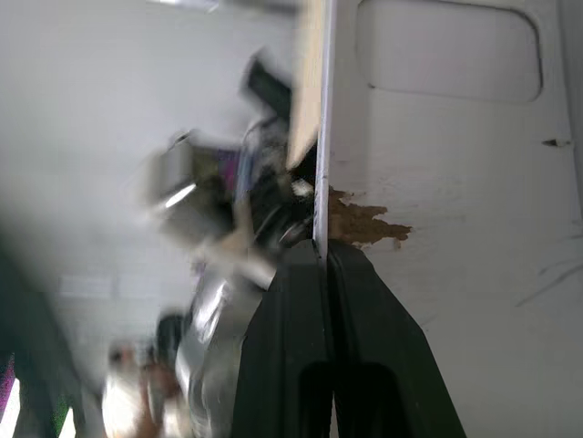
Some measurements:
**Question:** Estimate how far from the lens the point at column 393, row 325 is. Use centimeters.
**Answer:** Roughly 6.5 cm

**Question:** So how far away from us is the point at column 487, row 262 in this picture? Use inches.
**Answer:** Roughly 4.5 in

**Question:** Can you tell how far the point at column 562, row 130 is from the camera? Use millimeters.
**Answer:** Roughly 125 mm

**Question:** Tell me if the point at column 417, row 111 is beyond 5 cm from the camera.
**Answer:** Yes

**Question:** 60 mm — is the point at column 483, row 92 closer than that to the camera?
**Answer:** No

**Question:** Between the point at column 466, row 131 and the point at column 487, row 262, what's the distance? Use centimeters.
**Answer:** Roughly 4.4 cm

